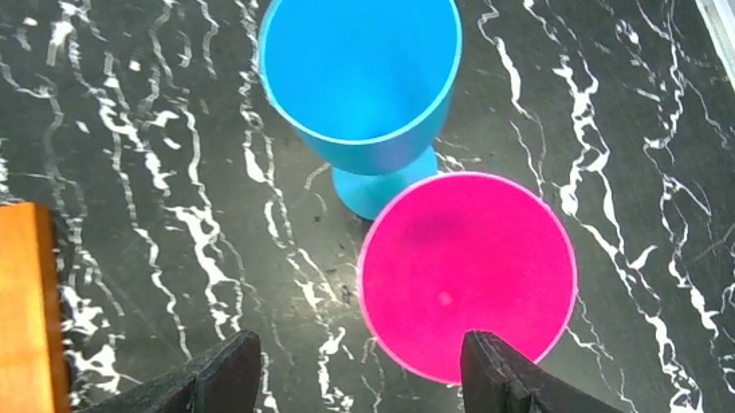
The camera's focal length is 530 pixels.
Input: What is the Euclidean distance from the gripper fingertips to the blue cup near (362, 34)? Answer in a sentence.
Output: The distance separating the blue cup near (362, 34) from the fingertips is 0.18 m.
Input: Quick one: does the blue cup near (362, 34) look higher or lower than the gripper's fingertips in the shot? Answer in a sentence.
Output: In the shot, the blue cup near (362, 34) appears higher than the gripper's fingertips.
